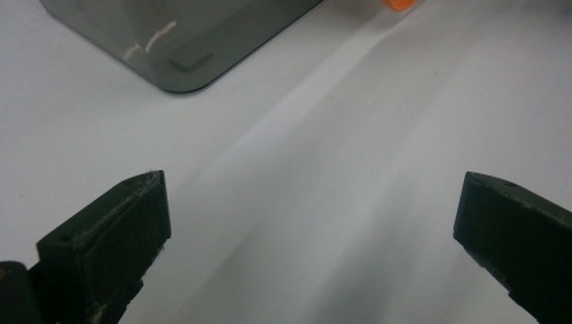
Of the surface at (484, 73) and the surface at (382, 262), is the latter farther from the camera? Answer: no
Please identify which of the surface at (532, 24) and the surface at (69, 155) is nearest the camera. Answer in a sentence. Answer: Between the surface at (69, 155) and the surface at (532, 24), the nearer to the camera turns out to be the surface at (69, 155).
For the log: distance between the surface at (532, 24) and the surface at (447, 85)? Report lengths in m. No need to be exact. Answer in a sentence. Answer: The real-world distance between the surface at (532, 24) and the surface at (447, 85) is approximately 0.11 metres.
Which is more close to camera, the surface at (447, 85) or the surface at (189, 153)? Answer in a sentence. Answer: Of the two, the surface at (447, 85) and the surface at (189, 153), the one nearest the camera is the surface at (189, 153).
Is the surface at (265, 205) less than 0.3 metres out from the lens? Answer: yes
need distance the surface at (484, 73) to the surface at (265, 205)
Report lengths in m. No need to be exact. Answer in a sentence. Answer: Between the surface at (484, 73) and the surface at (265, 205), the distance is 0.17 metres.
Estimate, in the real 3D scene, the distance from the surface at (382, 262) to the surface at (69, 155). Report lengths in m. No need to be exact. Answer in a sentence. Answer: The 3D distance between the surface at (382, 262) and the surface at (69, 155) comes to 0.16 metres.
